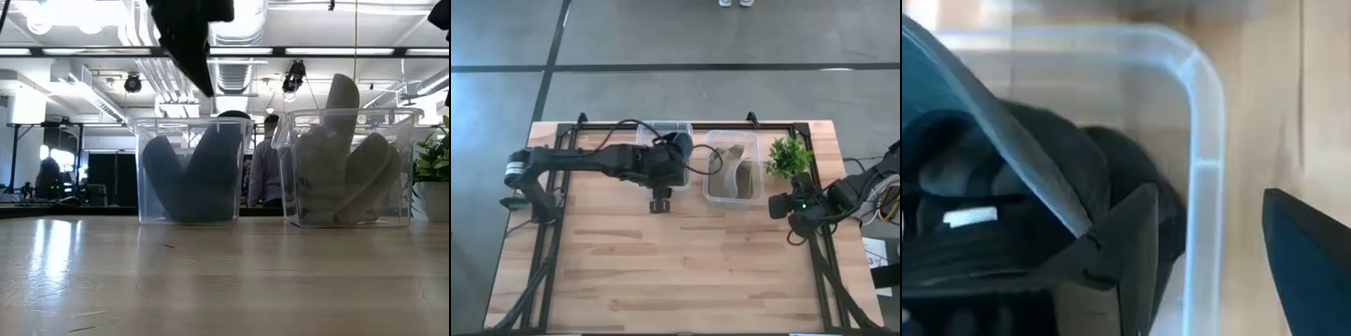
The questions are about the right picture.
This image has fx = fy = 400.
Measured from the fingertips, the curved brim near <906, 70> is 0.15m away.
